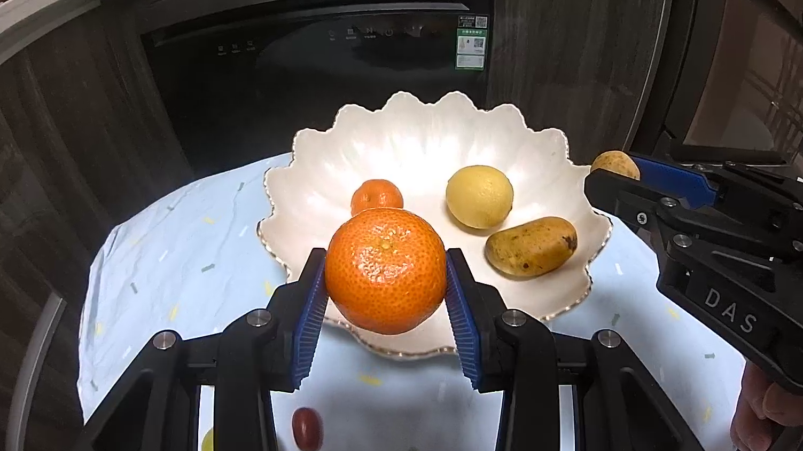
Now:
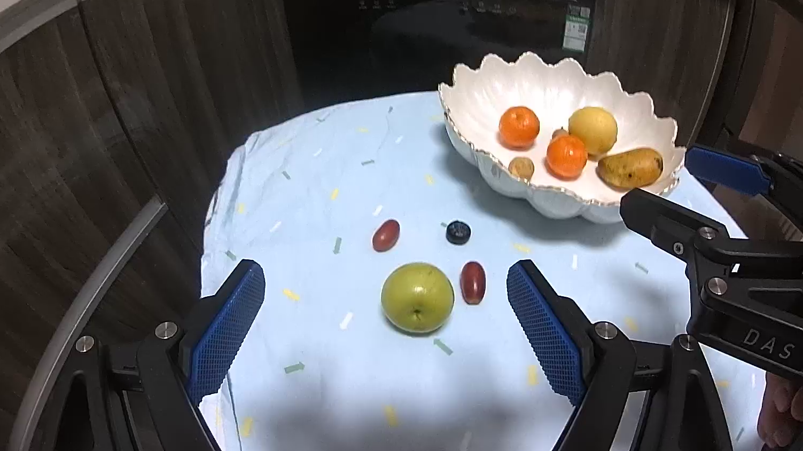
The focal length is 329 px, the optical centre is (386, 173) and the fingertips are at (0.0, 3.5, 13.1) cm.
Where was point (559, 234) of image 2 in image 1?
[417, 362]
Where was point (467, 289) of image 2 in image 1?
[300, 439]
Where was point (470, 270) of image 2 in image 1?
[302, 418]
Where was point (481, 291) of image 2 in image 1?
[316, 439]
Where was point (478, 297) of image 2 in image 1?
[315, 445]
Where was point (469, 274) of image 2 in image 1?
[301, 422]
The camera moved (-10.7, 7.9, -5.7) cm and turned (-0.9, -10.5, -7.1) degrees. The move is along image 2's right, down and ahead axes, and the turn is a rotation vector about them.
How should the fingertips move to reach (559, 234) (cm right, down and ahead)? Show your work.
Same point in image 1: (417, 362)
Lens distortion: too large to triangulate
Depth ~ 26.4 cm
Right of the camera ~ 15.6 cm
Down from the camera ~ 5.5 cm
Offset = (right, down, depth) - fingertips = (15.6, 5.5, 26.4) - (0.0, 3.5, 13.1) = (15.6, 2.0, 13.3) cm
Would closing now pinch that exact spot? no
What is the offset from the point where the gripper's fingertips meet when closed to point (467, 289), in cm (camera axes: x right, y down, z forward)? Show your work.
Same point in image 1: (300, 439)
Lens distortion: too large to triangulate
Depth ~ 22.4 cm
Right of the camera ~ 6.0 cm
Down from the camera ~ 8.5 cm
Offset = (right, down, depth) - fingertips = (6.0, 8.5, 22.4) - (0.0, 3.5, 13.1) = (6.0, 5.0, 9.3) cm
Would closing now pinch that exact spot? no
